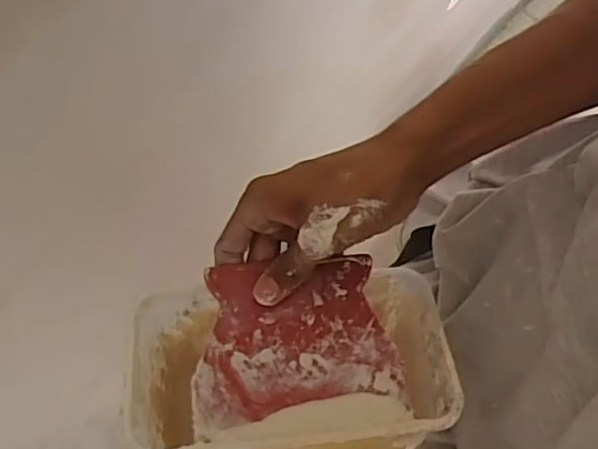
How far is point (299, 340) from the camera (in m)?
0.372
